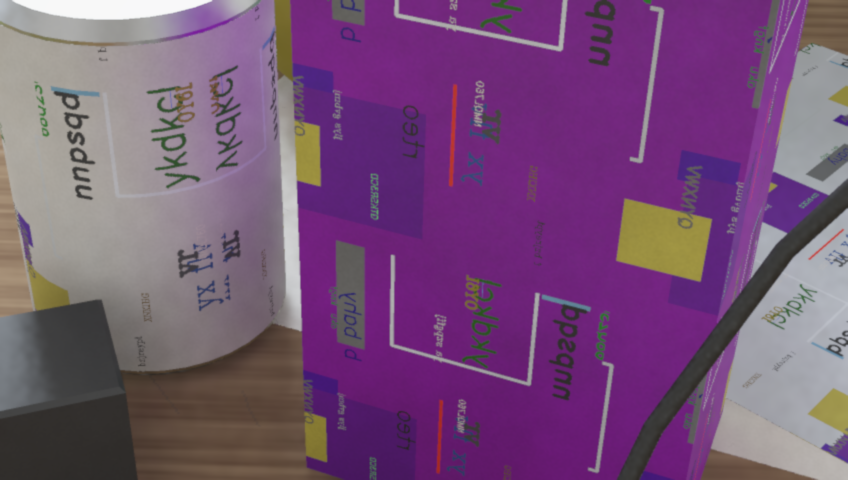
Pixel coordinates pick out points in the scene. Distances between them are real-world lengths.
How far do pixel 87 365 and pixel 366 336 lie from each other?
69mm

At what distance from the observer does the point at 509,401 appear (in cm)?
31.2

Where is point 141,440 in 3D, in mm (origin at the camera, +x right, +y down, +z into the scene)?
(-75, 53, 360)

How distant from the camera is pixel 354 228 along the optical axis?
301 mm

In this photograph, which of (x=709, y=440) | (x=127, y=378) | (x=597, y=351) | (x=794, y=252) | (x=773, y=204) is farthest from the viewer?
(x=773, y=204)

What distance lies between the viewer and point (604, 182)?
270mm

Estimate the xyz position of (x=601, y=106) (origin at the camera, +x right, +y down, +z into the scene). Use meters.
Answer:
(0.034, -0.026, 0.261)

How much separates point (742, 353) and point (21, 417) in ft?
0.663

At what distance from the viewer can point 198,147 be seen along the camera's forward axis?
33.9 cm

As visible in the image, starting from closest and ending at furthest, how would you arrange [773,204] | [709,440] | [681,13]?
1. [681,13]
2. [709,440]
3. [773,204]

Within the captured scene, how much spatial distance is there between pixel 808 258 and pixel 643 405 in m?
0.158

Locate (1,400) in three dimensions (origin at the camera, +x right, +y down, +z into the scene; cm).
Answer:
(-9.8, 3.7, 31.7)

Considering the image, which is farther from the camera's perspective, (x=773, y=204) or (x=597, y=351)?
(x=773, y=204)

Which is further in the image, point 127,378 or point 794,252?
point 127,378

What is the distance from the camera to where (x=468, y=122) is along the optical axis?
274 millimetres

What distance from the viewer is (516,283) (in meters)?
0.292

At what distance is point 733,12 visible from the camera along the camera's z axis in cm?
24.0

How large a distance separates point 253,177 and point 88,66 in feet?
0.188

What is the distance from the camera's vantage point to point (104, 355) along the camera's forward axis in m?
0.331

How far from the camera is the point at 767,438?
0.366 meters

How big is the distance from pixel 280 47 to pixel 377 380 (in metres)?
0.188

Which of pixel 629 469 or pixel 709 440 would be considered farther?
pixel 709 440

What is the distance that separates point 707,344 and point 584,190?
0.069 meters
